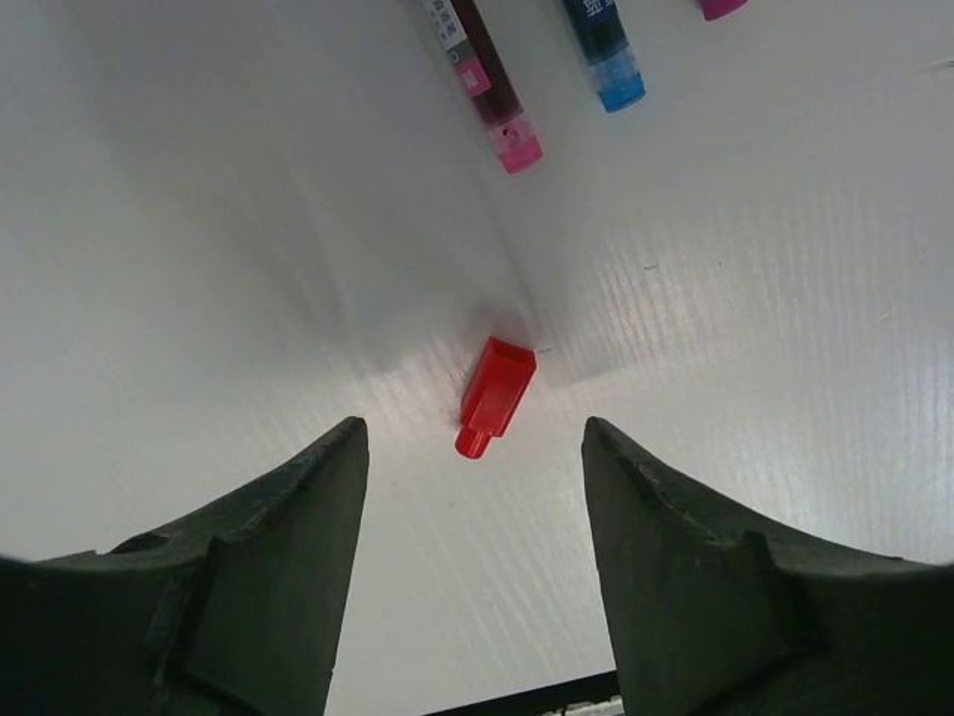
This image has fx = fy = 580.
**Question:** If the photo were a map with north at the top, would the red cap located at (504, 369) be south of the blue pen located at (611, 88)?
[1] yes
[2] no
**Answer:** 1

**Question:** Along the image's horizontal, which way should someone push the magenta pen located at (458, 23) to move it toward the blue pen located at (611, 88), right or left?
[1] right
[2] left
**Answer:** 1

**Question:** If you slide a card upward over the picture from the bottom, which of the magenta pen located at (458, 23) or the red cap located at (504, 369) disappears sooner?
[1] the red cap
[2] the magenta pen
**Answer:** 1

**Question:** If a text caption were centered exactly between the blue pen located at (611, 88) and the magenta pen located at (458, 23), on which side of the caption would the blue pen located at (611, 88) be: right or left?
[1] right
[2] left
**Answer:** 1

